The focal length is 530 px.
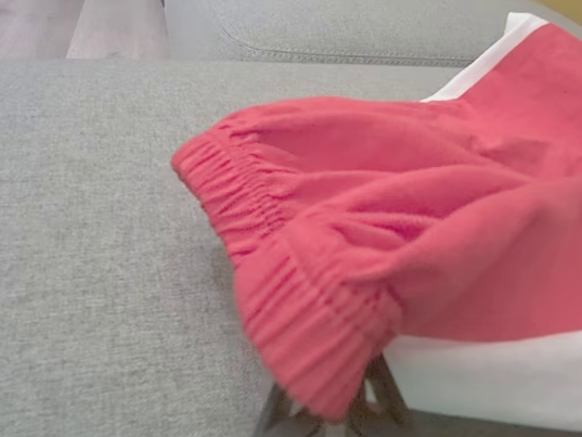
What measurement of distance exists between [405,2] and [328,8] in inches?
4.22

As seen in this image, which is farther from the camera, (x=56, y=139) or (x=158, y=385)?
(x=56, y=139)

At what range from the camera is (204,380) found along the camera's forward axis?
0.143 metres

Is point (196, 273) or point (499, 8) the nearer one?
point (196, 273)

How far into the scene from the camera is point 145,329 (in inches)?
6.14

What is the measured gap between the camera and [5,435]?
127mm

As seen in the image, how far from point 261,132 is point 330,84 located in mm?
188

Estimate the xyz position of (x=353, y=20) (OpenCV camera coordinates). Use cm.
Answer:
(7.1, -21.6, 61.8)

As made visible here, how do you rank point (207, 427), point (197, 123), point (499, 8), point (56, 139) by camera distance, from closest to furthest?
point (207, 427), point (56, 139), point (197, 123), point (499, 8)

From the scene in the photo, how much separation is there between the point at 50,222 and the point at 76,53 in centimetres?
147.2

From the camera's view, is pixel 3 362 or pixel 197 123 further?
pixel 197 123

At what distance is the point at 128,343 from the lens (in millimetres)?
151

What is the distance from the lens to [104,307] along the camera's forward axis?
162 mm

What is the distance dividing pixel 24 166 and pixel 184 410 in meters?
0.139

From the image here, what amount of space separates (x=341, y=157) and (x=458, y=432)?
0.091 meters

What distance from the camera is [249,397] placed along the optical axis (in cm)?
13.9

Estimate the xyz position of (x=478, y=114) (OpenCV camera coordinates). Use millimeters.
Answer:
(97, -53, 277)

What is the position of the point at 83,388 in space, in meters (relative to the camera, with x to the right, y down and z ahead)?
(-0.055, 0.045, 0.138)

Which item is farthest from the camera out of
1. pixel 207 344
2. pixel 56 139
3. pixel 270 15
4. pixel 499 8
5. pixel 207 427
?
pixel 499 8

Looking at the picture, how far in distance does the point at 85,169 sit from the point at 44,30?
1651mm

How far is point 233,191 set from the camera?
0.491ft

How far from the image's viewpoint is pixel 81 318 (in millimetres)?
158

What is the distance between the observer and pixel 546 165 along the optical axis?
224 mm
